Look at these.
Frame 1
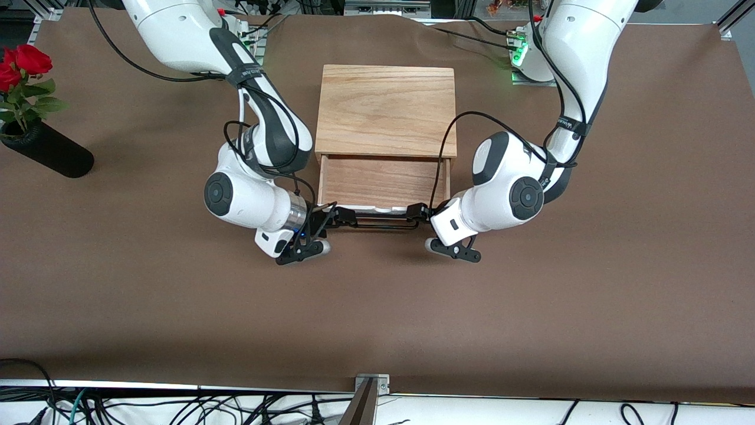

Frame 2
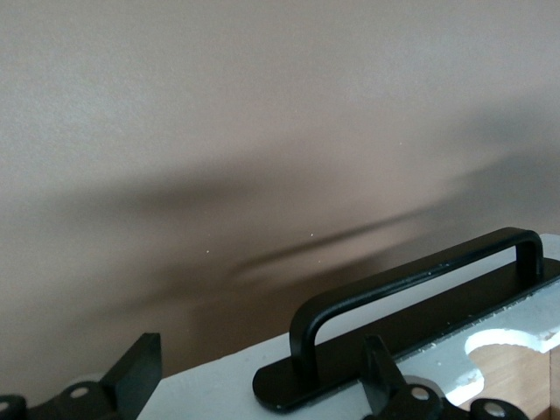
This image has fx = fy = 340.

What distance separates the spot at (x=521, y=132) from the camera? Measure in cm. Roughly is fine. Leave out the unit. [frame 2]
41
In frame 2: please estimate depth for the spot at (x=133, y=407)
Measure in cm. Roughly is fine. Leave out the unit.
12
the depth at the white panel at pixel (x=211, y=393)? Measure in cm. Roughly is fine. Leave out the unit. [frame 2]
16
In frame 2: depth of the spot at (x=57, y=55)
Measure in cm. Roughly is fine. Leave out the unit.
21
